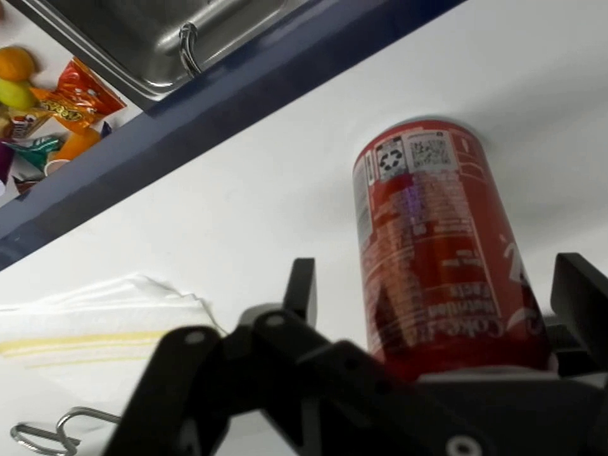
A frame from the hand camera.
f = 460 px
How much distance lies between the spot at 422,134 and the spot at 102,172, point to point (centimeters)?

14.9

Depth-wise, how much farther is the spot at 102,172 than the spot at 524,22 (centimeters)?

8.0

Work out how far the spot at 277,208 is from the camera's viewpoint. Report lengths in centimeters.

21.8

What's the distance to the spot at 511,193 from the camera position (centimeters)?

21.0

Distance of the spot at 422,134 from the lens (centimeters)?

17.1

